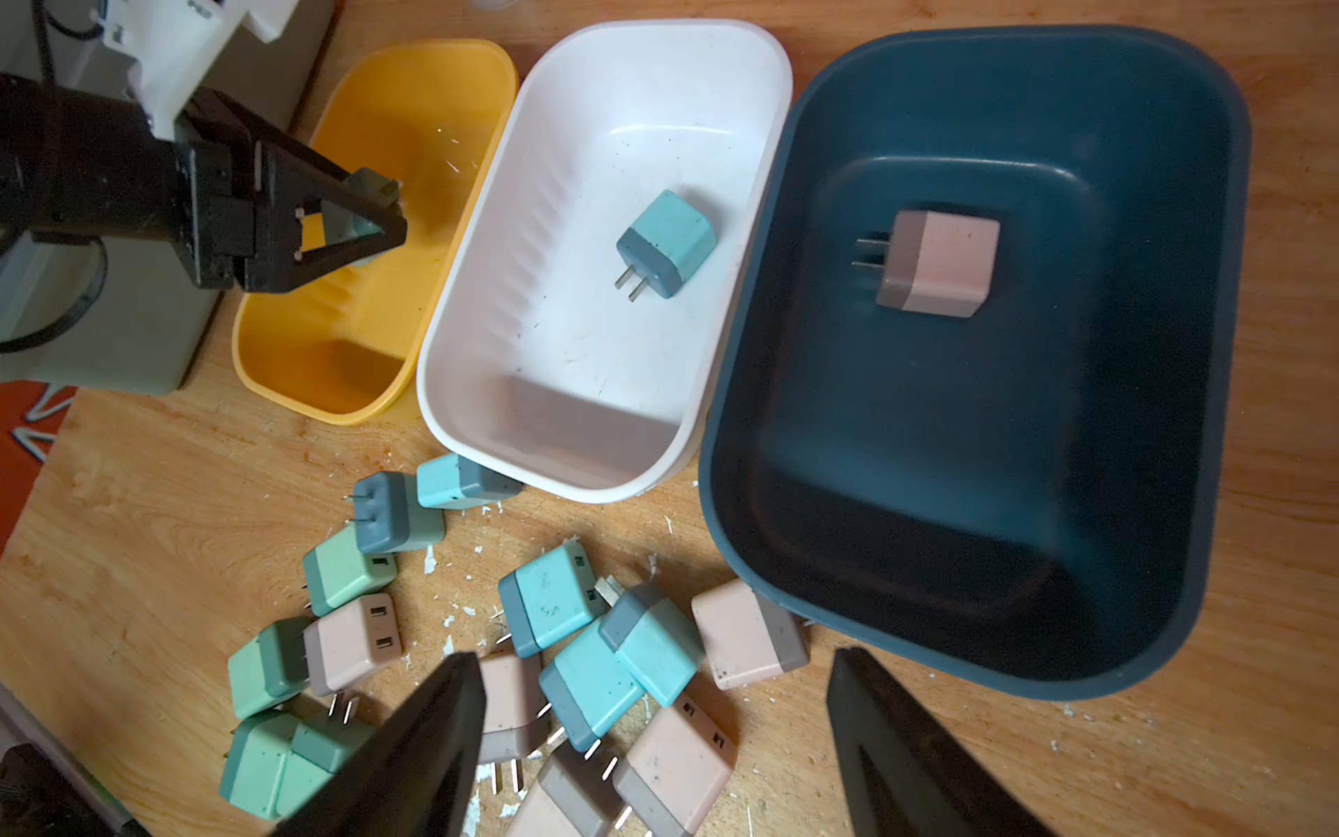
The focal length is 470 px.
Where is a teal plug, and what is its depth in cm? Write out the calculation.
Location: (667, 242)
Endpoints: (631, 226), (689, 277)
Span in pixels = sqrt((689 - 631)^2 + (277 - 226)^2) = 77 px
True span: about 4.5 cm
Distance from the camera = focal length * true span / span in pixels = 470 * 4.5 / 77 = 27.5 cm
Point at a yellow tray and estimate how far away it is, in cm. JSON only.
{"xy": [328, 344], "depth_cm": 36.4}
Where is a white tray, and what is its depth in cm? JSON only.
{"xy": [565, 376], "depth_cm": 30.4}
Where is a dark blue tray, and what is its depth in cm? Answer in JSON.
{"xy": [959, 480], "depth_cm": 22.5}
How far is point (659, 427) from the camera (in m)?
0.278
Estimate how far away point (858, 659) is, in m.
0.090
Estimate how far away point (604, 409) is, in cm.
29.1
